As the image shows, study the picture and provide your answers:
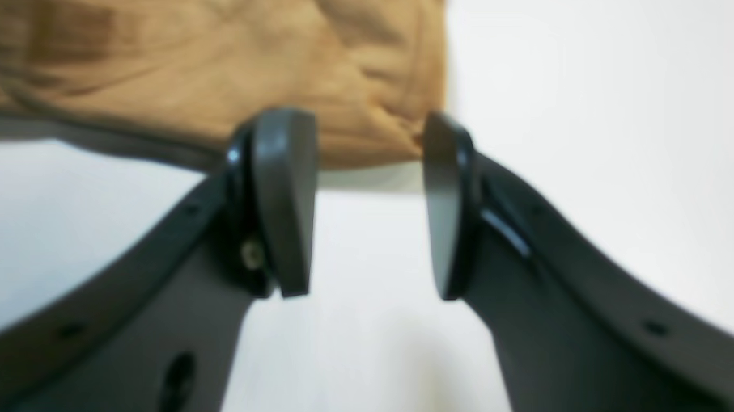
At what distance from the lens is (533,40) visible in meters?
0.19

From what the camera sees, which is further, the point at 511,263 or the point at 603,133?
the point at 603,133

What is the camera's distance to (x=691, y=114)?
18.7 centimetres

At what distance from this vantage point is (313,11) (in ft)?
0.55

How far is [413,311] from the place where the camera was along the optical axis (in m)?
0.17

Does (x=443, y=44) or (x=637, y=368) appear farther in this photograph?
(x=443, y=44)

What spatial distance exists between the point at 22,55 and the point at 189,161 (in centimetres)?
7.0

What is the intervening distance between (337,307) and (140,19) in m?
0.14

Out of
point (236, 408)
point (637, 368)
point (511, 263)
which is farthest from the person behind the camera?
point (236, 408)

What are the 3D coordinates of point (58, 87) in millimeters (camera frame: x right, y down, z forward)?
(-115, -44, 163)

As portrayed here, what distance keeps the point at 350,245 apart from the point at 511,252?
0.10m

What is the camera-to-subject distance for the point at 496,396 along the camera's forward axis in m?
0.17

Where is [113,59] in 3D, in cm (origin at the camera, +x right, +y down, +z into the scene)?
(-9.7, -5.7, 16.7)

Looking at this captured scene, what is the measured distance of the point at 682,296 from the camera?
0.580ft

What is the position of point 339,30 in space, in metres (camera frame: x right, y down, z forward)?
(-0.011, -0.069, 0.170)

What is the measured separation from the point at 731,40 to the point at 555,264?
20.3cm

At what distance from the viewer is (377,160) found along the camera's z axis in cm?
16.7

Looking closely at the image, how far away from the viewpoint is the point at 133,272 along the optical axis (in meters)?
0.07

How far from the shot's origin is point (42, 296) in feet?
0.53

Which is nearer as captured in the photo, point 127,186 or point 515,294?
point 515,294

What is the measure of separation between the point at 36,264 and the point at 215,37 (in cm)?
10.7

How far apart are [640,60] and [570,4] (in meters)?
0.04

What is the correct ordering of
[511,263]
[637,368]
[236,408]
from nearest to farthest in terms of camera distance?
1. [637,368]
2. [511,263]
3. [236,408]
